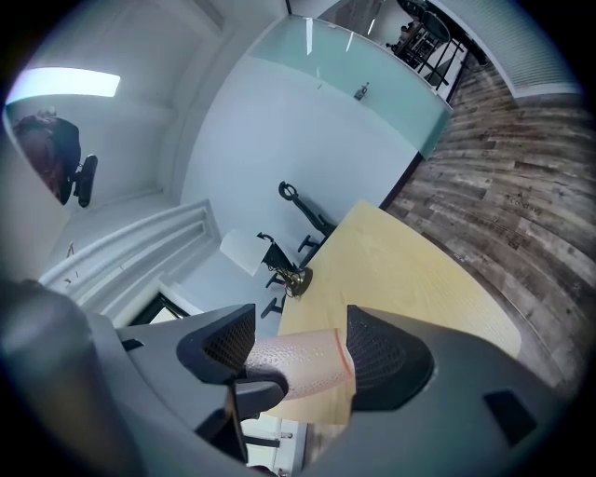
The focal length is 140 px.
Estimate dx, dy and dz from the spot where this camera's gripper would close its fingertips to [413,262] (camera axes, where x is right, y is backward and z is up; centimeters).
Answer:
(20.0, -9.1, 1.2)

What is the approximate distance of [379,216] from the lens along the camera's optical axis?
1.170 feet

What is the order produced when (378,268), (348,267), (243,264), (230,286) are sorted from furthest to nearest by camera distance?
(230,286), (243,264), (348,267), (378,268)

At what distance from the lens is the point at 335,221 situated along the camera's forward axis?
1619 millimetres

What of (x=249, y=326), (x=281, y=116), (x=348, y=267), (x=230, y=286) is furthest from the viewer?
(x=230, y=286)

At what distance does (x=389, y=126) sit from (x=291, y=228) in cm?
161.1

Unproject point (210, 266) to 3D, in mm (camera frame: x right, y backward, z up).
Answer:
(-1096, -1587, -361)

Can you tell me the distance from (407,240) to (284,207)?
1492mm

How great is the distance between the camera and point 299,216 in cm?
165.2

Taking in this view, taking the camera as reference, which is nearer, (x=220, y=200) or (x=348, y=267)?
(x=348, y=267)

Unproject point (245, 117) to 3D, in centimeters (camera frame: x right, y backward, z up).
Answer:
(-59.7, -124.8, 135.3)

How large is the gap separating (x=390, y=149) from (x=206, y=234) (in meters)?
2.66

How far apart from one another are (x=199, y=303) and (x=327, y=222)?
1.48m

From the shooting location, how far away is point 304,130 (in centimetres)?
125.6

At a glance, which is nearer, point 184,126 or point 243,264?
point 243,264

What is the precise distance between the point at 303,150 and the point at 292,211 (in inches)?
26.76

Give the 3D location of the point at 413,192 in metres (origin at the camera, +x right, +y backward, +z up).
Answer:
(1.170, -1.161, 0.464)

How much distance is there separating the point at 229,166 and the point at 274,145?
23.81 inches

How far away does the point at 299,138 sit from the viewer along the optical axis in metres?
1.29

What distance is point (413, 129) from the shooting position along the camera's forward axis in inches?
41.30

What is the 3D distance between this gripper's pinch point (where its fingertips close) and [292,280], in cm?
49.4

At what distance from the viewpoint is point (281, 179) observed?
1500mm

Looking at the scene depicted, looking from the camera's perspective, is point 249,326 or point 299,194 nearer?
point 249,326

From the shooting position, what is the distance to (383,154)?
1235mm

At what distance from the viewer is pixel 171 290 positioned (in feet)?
3.49

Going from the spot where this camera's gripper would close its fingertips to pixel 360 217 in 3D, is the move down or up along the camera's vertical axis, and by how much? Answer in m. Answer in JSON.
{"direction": "up", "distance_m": 0.123}

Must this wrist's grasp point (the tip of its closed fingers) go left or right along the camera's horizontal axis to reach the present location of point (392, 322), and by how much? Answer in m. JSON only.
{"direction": "right", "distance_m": 0.055}
